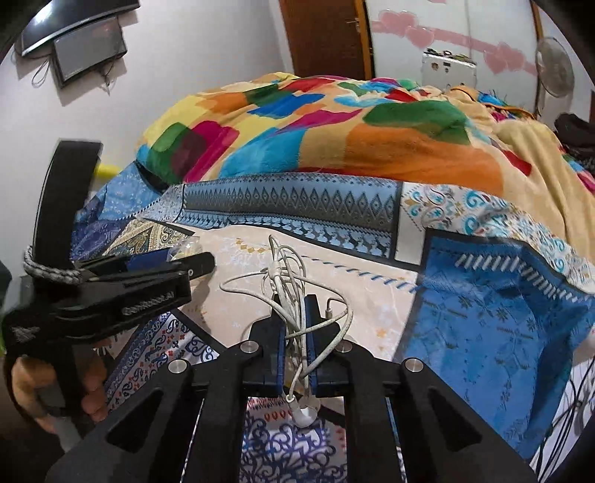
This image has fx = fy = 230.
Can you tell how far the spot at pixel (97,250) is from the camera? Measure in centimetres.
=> 27.1 cm
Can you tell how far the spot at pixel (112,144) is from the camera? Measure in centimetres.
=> 81.3 cm
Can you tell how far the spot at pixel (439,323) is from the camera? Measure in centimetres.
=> 12.5 cm
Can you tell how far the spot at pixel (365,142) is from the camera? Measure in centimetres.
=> 21.7 cm
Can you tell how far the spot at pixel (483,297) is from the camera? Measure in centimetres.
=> 12.8 cm
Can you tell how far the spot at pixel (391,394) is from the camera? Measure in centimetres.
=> 6.0 cm
